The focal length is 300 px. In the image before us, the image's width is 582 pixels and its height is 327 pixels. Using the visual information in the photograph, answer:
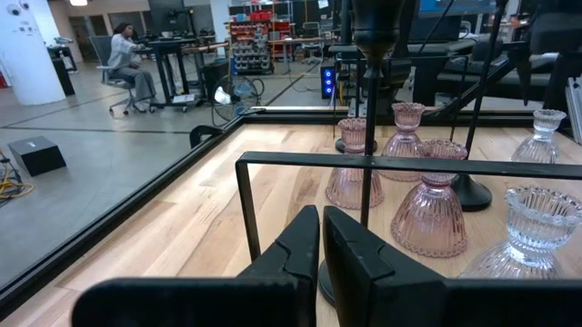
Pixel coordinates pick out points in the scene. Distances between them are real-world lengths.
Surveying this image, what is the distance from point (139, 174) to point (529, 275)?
248.5 cm

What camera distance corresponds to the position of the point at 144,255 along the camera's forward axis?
1.049 ft

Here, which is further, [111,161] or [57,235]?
[111,161]

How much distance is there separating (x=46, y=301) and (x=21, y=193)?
251.1cm

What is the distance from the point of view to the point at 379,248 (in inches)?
2.81

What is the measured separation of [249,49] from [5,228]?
293.9cm

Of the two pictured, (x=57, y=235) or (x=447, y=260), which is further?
(x=57, y=235)

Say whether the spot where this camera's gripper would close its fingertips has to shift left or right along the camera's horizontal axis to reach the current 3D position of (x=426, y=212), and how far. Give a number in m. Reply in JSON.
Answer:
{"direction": "right", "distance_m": 0.113}

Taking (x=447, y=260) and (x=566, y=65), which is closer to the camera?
(x=447, y=260)

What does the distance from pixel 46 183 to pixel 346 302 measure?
2871 millimetres

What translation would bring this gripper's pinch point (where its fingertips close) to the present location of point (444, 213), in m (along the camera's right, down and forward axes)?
(0.129, 0.025, 0.159)

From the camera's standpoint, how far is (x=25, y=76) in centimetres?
359.5

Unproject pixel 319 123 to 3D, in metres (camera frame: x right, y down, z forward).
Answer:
(0.071, -0.114, 0.792)

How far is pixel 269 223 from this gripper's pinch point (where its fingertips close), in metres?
0.25

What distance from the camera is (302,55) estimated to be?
402.6 cm

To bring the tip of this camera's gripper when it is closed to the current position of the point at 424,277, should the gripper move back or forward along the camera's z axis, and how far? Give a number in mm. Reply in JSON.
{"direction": "back", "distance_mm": 52}

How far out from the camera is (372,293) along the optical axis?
0.191 ft

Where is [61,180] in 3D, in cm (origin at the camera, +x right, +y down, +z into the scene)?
(-178.9, 11.5, 224.2)

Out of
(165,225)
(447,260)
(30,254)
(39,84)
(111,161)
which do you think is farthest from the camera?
(39,84)

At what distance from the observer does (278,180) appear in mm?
429

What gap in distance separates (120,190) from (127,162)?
17.79 inches

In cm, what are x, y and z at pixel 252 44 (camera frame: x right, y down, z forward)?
(-51.7, -153.4, 369.6)

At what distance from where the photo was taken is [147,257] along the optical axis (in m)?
0.32

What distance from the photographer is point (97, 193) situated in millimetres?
2068

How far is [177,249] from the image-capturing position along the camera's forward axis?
32.7cm

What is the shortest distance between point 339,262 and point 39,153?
10.201 feet

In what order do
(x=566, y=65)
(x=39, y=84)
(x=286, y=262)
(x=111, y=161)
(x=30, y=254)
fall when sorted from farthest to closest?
1. (x=39, y=84)
2. (x=111, y=161)
3. (x=30, y=254)
4. (x=566, y=65)
5. (x=286, y=262)
